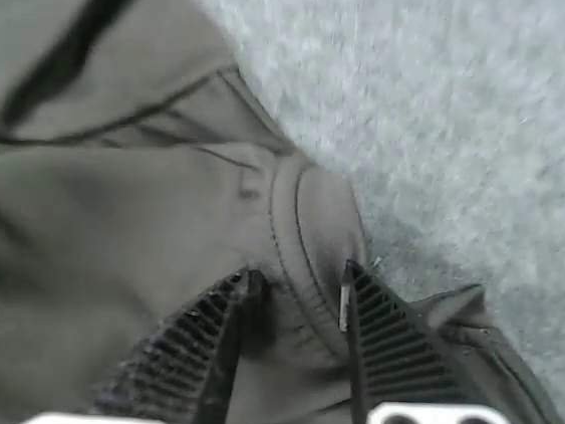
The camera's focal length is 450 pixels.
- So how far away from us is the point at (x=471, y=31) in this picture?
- 158 mm or so.
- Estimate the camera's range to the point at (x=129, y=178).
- That's 158 mm.
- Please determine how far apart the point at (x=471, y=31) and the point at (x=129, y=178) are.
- Around 128 mm.
